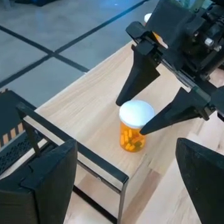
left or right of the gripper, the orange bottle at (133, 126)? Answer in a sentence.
Relative to the gripper, the orange bottle at (133, 126) is on the right.
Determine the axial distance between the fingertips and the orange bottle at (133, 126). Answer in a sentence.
The forward distance from the fingertips along the gripper's axis to the orange bottle at (133, 126) is 5.3 inches.
